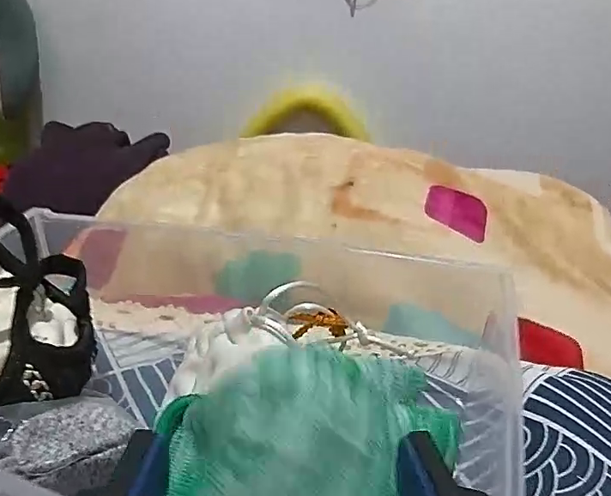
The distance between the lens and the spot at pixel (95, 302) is 29.9 centimeters.
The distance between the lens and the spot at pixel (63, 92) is 159.6 centimeters.
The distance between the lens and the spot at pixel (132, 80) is 154.0 centimeters.
